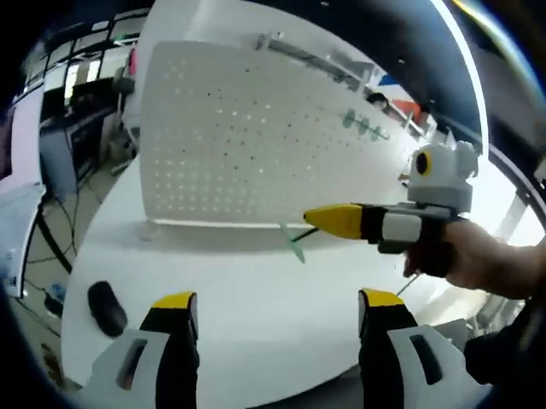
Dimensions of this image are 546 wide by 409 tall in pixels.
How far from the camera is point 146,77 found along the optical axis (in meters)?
0.17

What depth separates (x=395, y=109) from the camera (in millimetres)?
2509

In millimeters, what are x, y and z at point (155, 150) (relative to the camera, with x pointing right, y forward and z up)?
(-213, 259, 103)

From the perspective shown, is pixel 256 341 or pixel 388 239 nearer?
pixel 388 239

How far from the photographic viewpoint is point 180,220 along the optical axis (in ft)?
1.22

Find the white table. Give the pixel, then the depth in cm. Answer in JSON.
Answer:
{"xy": [239, 290], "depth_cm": 30.5}

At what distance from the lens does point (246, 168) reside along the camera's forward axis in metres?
0.34

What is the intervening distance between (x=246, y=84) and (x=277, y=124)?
0.311 ft

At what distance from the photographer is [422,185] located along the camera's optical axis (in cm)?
13.9

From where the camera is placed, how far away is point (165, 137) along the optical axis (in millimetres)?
253

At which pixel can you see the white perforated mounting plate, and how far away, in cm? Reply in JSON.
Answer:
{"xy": [239, 136], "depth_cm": 29.9}

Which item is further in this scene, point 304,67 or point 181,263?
point 181,263

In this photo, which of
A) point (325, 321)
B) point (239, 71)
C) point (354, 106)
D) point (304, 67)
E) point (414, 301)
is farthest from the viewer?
point (414, 301)

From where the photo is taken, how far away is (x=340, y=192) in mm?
470

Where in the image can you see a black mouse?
(104, 307)

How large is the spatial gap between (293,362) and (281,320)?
83 mm

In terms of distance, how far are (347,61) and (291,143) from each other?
332.7cm

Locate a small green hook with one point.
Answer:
(295, 244)

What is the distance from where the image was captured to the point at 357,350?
24.5 centimetres

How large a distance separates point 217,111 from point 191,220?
244 millimetres

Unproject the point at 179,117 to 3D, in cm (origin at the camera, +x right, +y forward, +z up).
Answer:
(-15.8, 24.1, 15.0)
